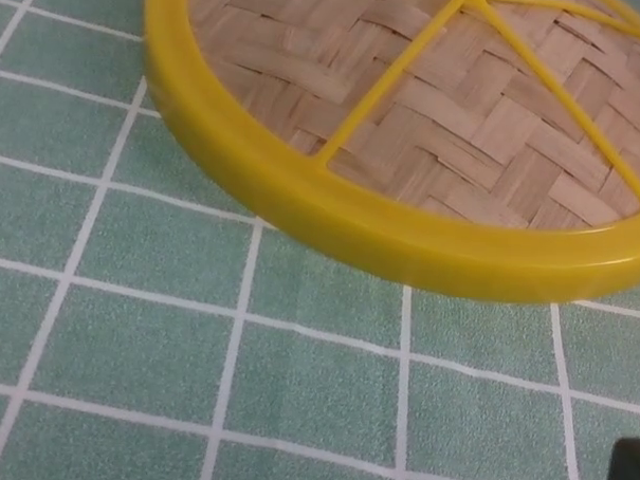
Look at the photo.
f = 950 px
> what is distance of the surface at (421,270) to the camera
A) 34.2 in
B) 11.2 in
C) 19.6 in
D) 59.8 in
B
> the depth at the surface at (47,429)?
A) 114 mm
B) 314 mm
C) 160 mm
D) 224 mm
D
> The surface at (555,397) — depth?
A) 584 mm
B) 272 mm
B
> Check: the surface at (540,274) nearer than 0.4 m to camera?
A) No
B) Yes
B
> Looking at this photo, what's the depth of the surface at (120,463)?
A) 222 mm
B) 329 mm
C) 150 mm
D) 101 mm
A
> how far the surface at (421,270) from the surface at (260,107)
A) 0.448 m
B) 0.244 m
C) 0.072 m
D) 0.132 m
C
